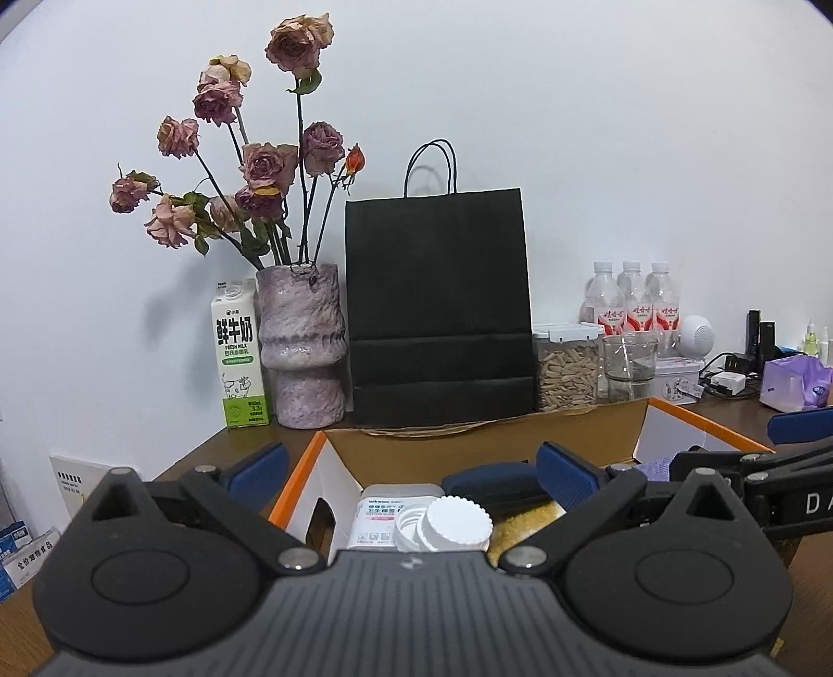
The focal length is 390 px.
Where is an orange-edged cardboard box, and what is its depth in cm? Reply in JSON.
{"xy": [300, 484], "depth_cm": 24.2}
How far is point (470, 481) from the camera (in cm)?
22.6
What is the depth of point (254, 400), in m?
0.584
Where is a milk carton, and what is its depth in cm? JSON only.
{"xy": [240, 354], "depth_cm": 57.2}
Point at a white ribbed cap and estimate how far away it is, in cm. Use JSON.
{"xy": [458, 528], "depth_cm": 18.6}
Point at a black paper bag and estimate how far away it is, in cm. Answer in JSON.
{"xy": [440, 307], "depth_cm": 54.0}
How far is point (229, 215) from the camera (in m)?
0.536
